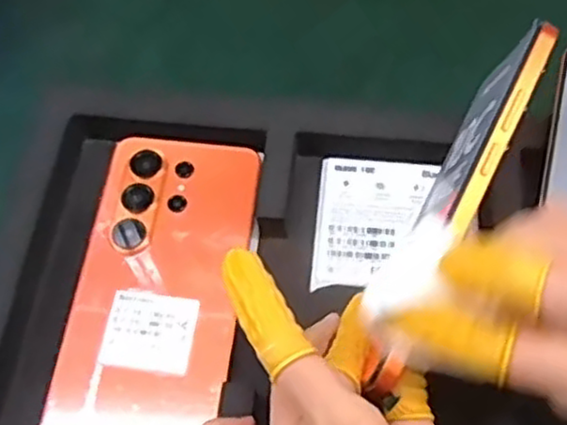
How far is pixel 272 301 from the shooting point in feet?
0.861

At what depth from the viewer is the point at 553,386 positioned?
0.772ft

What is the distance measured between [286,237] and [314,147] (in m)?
0.050

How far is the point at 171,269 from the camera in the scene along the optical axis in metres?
0.354

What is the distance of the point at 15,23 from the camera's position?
497 mm

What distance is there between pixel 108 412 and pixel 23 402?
0.046 m

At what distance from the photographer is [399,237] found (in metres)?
0.367

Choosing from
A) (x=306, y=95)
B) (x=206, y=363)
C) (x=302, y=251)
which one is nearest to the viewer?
(x=206, y=363)

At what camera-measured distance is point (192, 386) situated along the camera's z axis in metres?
0.327

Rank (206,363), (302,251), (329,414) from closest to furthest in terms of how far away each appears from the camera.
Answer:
(329,414) < (206,363) < (302,251)

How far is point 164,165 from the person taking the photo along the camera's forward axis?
0.379 meters

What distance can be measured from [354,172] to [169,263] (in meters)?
0.108

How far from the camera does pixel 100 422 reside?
0.321 metres

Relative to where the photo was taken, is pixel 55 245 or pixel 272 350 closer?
pixel 272 350

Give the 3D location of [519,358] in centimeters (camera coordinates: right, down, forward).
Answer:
(8.0, 5.0, 23.9)

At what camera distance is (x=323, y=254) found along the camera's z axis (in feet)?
1.199

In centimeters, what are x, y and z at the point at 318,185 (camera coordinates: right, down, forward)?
(1.9, -1.4, 38.4)

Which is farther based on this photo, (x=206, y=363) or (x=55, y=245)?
(x=55, y=245)

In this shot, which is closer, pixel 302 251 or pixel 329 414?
pixel 329 414

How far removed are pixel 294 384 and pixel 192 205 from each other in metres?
0.145

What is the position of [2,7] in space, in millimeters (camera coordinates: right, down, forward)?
(-185, -136, 501)

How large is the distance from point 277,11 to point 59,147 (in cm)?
17.9

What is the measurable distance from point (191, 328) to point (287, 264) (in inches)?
2.28
